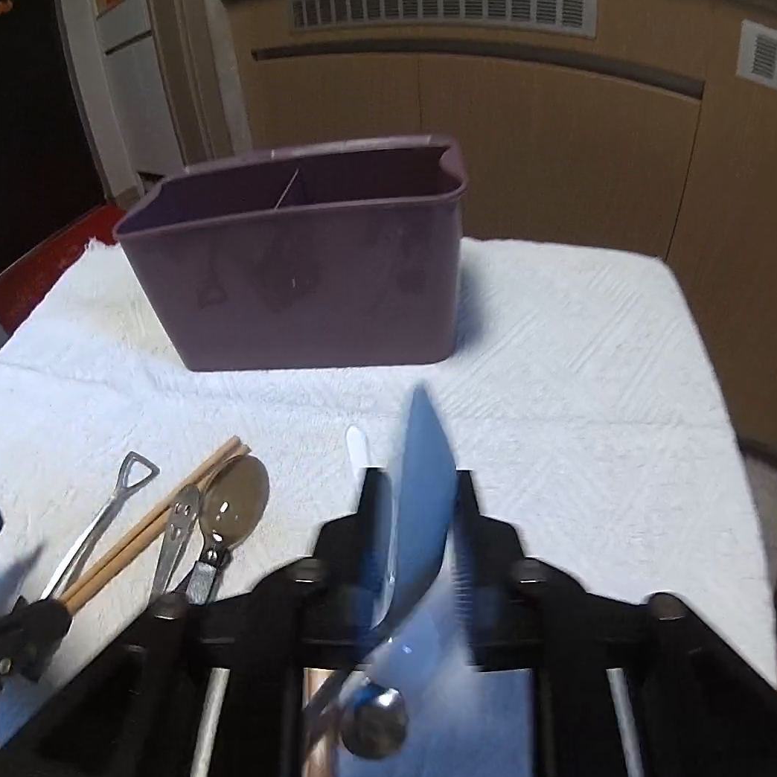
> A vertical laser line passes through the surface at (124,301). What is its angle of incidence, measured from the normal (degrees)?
0
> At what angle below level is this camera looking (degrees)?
49
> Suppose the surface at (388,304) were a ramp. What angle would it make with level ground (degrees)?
90
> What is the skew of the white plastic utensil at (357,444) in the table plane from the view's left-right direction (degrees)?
79
